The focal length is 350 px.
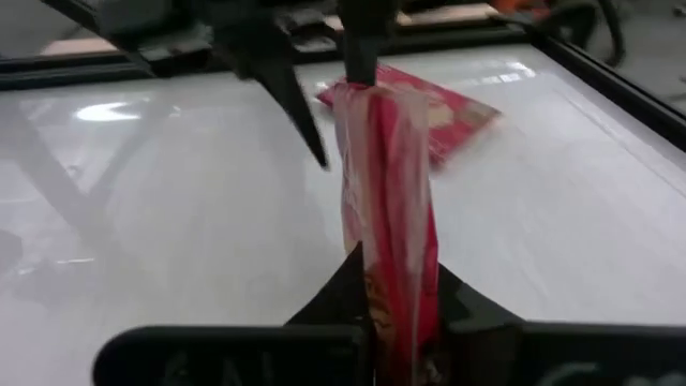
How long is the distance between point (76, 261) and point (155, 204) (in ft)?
0.21

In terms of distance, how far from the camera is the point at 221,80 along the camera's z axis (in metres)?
0.43

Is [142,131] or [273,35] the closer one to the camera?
[273,35]

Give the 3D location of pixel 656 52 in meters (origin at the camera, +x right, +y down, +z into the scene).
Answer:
(2.035, -0.931, 2.243)

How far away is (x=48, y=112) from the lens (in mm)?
391

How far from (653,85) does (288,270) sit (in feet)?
8.41

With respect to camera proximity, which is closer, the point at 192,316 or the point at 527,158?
the point at 192,316

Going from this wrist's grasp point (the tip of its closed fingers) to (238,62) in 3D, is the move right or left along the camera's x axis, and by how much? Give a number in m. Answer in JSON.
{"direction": "left", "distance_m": 0.061}

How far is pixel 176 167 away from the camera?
1.017 ft

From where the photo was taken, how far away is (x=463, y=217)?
255 mm

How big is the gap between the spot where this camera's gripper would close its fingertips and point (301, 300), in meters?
0.12

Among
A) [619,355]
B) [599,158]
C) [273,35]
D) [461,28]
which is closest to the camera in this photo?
[619,355]

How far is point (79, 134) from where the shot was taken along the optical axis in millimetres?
355

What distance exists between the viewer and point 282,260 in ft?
0.77

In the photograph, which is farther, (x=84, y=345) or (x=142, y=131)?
(x=142, y=131)

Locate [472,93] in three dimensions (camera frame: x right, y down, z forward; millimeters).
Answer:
(142, -112, 383)

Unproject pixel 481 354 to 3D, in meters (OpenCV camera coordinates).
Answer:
(0.018, 0.021, 0.045)

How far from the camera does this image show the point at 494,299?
0.21 m

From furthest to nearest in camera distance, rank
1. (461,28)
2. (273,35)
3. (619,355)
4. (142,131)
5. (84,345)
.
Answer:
(461,28) > (142,131) > (84,345) > (273,35) > (619,355)

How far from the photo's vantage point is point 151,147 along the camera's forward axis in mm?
333

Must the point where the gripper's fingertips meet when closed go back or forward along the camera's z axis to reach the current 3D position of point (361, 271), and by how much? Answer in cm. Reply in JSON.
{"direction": "back", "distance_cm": 2.9}

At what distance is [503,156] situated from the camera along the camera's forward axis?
30.3 centimetres

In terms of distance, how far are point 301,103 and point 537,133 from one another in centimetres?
26.0

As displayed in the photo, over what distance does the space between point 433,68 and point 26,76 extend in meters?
0.51

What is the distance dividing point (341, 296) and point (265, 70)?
4.87 inches

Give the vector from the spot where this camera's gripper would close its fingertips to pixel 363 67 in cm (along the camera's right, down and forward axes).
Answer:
(-0.1, -8.0, 5.8)

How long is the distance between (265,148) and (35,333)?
20.5cm
